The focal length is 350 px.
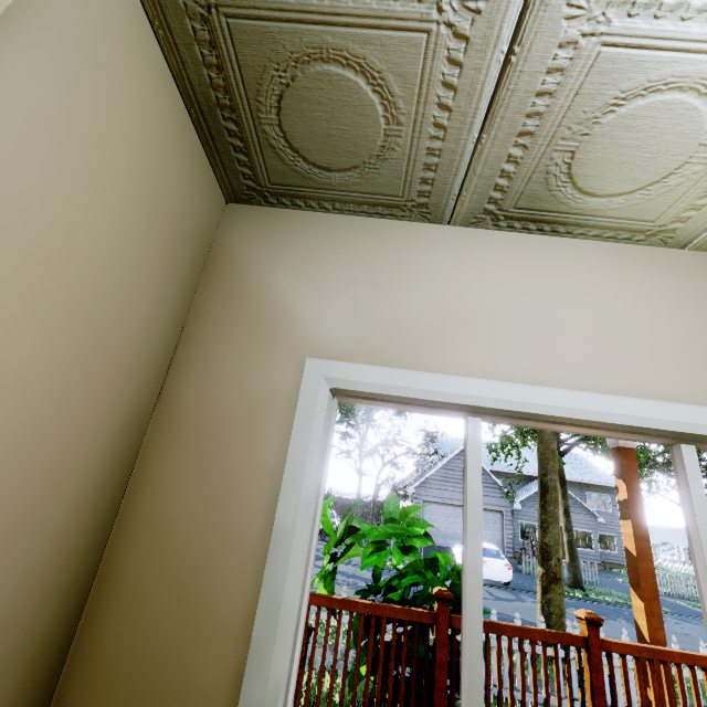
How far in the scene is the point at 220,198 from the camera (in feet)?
5.06

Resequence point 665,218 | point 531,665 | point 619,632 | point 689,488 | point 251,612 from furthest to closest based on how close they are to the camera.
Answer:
point 619,632, point 531,665, point 665,218, point 689,488, point 251,612

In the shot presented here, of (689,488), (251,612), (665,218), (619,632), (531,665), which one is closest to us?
(251,612)

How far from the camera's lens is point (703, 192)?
1.25m

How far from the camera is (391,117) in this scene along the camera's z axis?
3.79 feet

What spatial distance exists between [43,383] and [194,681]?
2.89 ft

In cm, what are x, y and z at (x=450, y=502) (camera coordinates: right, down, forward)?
(605, 930, 2212)

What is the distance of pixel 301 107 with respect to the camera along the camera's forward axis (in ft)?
3.82

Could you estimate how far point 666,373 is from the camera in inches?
50.9

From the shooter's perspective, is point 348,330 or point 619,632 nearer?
point 348,330

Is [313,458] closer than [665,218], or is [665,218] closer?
[313,458]

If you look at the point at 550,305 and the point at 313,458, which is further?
the point at 550,305

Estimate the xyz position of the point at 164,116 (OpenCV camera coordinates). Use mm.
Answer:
(-595, -744, 1109)

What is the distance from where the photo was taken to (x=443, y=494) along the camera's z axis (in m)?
22.3

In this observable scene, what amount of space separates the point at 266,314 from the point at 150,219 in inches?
19.1

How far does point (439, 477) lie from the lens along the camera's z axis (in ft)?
74.5

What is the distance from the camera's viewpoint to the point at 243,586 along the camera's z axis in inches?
41.1

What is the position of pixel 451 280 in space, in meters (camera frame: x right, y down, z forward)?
(0.40, -0.30, 1.45)

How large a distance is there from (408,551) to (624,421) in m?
4.38

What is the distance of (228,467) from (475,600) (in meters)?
0.87

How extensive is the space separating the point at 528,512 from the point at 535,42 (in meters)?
31.2

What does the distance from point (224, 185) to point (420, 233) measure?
0.86 meters

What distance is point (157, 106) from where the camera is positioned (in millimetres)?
1074
